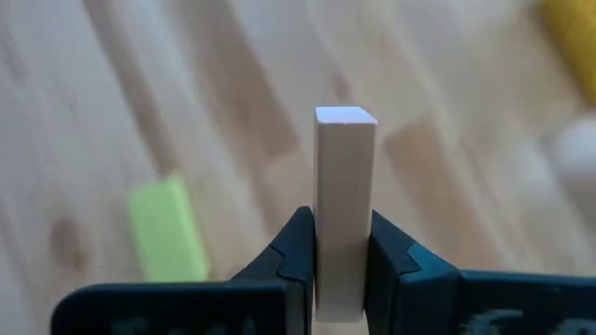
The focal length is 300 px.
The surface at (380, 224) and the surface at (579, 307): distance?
Around 2.1 inches.
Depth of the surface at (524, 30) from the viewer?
Maybe 8.1 inches.
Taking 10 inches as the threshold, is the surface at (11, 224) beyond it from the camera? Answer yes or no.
No
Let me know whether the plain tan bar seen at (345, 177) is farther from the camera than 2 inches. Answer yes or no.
Yes
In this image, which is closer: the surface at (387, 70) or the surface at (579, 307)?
The surface at (579, 307) is nearer.
